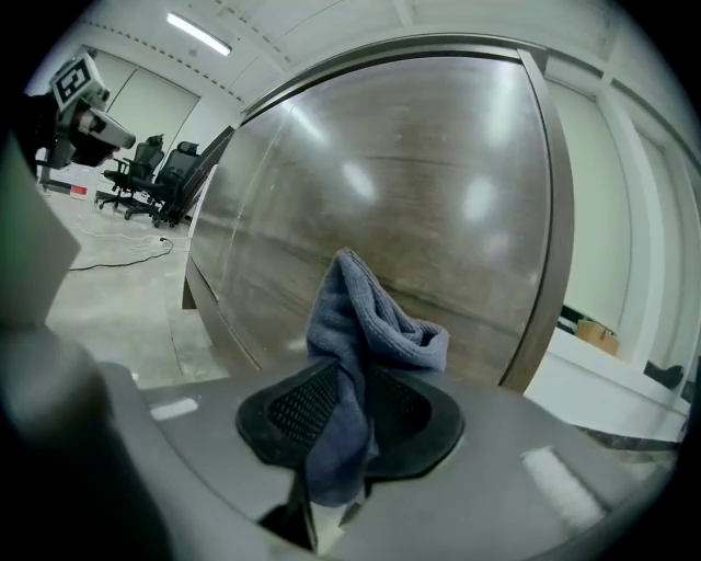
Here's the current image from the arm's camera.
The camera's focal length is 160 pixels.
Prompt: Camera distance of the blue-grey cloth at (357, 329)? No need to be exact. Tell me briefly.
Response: Close to 83 millimetres.

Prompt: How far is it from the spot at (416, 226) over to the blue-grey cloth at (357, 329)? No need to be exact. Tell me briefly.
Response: About 75 millimetres.

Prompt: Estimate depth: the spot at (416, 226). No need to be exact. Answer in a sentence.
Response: The depth is 103 millimetres.

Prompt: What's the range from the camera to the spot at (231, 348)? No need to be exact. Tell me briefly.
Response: Close to 194 millimetres.

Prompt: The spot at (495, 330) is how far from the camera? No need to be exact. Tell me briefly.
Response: Around 75 millimetres.

